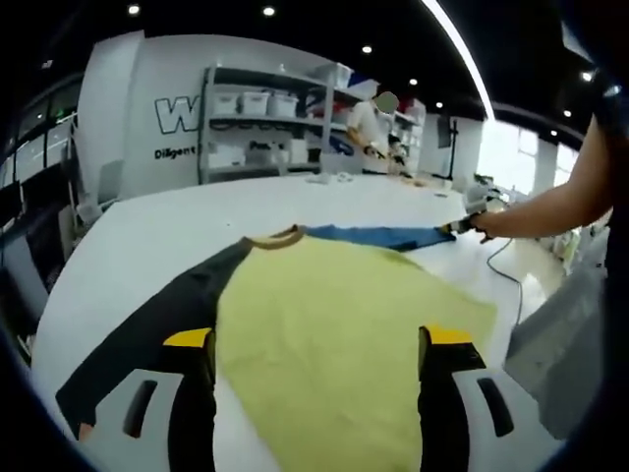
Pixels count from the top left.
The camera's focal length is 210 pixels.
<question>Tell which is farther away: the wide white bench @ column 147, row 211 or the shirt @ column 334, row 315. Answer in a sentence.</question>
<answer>The more distant is the wide white bench.</answer>
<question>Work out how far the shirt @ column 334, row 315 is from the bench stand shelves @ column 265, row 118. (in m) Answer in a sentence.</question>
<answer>My estimate is 2.192 m.</answer>
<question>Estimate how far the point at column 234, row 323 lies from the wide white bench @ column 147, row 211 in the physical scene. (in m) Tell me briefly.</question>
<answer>Around 0.610 m.</answer>
